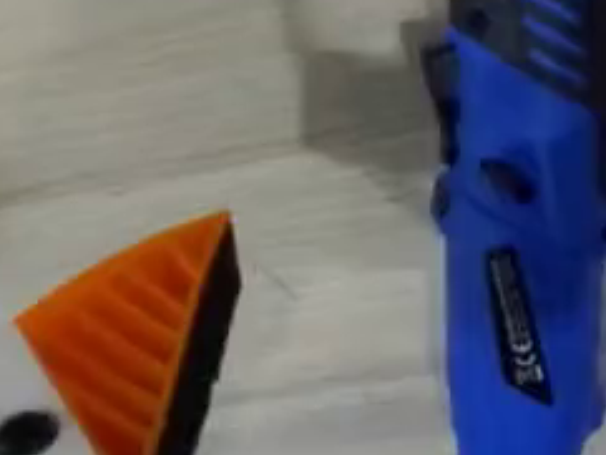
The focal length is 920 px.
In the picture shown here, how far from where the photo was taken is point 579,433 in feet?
0.885

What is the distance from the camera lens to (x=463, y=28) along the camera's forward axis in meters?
0.236

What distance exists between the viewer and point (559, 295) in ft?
0.822

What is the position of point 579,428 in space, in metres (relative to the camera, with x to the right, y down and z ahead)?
(0.083, 0.060, 0.268)

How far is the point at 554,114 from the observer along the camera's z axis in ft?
0.766

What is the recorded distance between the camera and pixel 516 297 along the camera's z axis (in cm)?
25.1

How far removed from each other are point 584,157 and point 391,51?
7.1cm

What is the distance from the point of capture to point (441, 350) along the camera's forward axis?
0.314 meters

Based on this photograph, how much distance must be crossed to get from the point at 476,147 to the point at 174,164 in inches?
4.34

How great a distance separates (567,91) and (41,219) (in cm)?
18.9

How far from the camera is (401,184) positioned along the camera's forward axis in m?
0.293

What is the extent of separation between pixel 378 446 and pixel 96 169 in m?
0.139

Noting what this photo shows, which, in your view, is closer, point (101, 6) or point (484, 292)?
point (484, 292)

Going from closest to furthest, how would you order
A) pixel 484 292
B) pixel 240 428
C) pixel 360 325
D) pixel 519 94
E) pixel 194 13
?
pixel 519 94, pixel 484 292, pixel 194 13, pixel 360 325, pixel 240 428

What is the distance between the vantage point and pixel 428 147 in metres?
0.285

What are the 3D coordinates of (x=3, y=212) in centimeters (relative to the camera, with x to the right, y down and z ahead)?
(-10.1, -0.6, 33.4)

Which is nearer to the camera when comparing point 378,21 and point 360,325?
point 378,21
